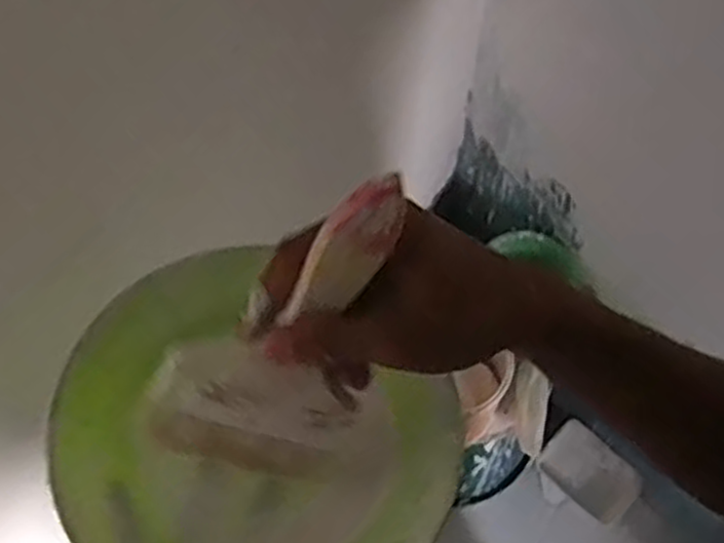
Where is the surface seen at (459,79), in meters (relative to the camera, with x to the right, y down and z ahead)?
(0.128, -0.241, 1.055)

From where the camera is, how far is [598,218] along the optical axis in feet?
3.440

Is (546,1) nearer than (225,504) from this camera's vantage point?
No

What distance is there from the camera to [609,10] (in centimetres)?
81.5

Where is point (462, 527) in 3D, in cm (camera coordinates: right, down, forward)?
(18.1, 45.8, 137.3)

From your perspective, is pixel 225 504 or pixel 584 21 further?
pixel 584 21

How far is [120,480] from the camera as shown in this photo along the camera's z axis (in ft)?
1.412

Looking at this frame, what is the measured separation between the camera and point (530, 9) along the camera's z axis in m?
0.889

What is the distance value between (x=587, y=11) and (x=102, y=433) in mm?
650

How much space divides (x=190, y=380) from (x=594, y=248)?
2.689 feet

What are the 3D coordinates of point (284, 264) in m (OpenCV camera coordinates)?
(-0.032, -0.002, 0.338)

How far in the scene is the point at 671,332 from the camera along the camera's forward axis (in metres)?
1.105

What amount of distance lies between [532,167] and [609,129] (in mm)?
142

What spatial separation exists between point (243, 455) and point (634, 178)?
70.9 cm

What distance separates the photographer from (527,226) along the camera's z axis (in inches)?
44.66

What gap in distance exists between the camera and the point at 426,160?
1.184 m

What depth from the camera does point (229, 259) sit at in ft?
1.587

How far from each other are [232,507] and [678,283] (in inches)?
30.36

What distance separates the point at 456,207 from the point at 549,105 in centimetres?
28.0

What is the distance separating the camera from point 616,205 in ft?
3.336
